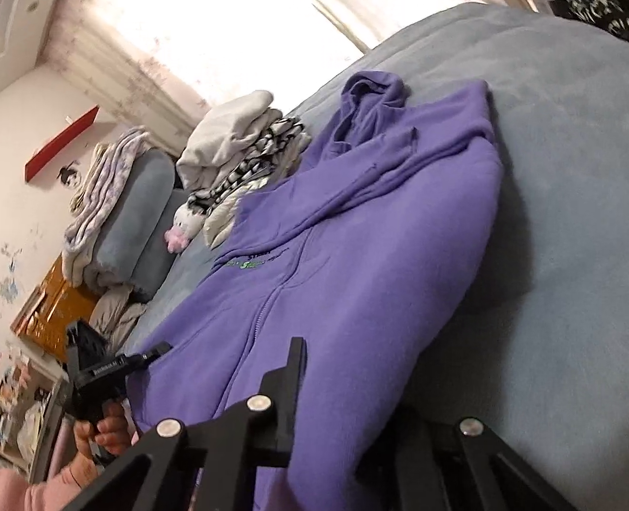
Depth of the point at pixel [180, 231] from the viewer? (in millimeters) Answer: 1110 millimetres
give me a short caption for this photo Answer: a purple hoodie laid out on a blue-grey bed, with black grippers up close.
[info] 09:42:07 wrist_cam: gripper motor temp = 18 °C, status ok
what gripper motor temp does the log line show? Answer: the log shows a gripper motor temp of 18 °c.
Distance between the spot at pixel [177, 100] and the point at pixel [125, 217] please
(in millimeters) Answer: 934 millimetres
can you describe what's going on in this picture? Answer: a purple zip-up hoodie is spread out on a blue-grey surface that looks like a bed, with black gripper parts in the foreground. a stack of folded clothes sits behind it near a bright window with curtains. on the left, a hand is holding another black gripper-like device.
